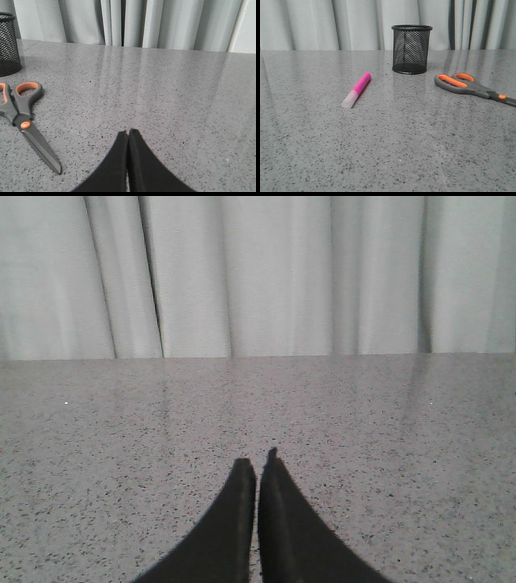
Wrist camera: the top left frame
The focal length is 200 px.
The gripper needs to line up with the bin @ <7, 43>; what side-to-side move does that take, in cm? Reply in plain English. Lining my fingers up with the bin @ <7, 43> takes a sideways move of 20.7 cm to the left.
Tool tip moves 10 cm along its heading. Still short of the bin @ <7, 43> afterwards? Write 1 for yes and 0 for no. 1
